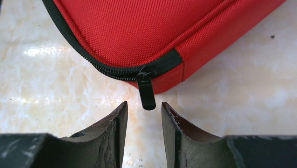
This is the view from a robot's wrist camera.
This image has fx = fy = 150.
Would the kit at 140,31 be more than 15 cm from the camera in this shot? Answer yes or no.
no
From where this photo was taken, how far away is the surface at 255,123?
approximately 16.3 cm
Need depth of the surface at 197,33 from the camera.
approximately 10.2 cm
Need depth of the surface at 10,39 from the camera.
approximately 25.1 cm
